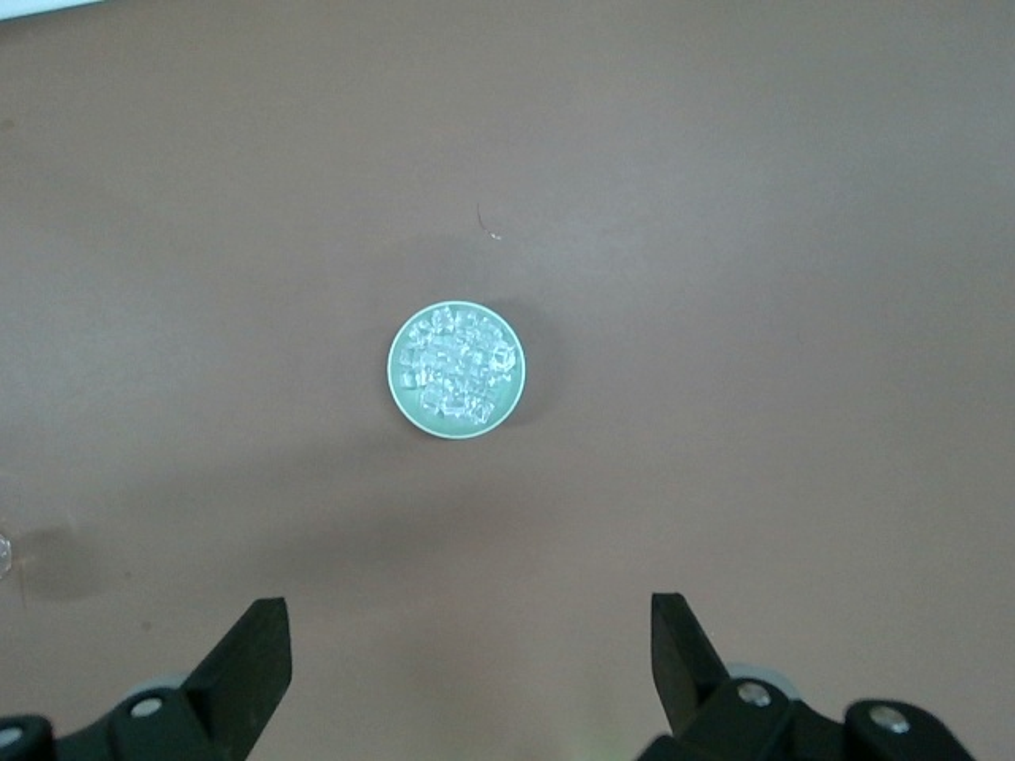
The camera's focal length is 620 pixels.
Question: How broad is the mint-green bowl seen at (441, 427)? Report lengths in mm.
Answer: About 136 millimeters, judging by the image.

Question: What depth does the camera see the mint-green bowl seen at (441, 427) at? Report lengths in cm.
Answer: 61.4 centimeters, roughly.

